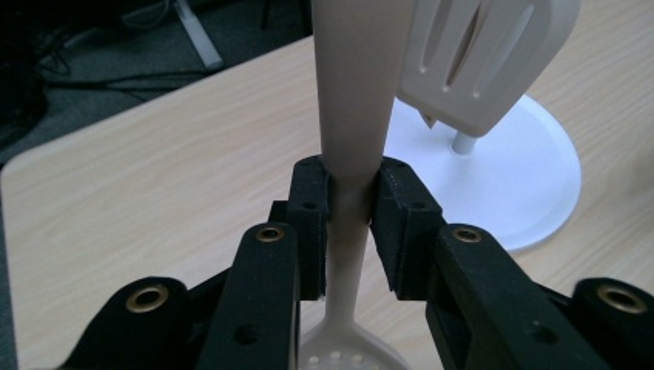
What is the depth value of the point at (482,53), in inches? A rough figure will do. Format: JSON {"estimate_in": 7}
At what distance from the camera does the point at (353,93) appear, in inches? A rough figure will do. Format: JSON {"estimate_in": 3}
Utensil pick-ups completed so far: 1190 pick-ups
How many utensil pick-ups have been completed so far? So far, 1190 pick-ups have been completed.
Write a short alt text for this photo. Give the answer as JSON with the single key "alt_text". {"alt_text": "A black robotic gripper holds a pale kitchen utensil above a light wood table, beside a stand with a round white base."}
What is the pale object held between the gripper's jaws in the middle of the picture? It is a kitchen utensil with a long handle and a head with holes in it.
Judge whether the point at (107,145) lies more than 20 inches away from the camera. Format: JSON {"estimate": false}
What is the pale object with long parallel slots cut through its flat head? A slotted kitchen turner
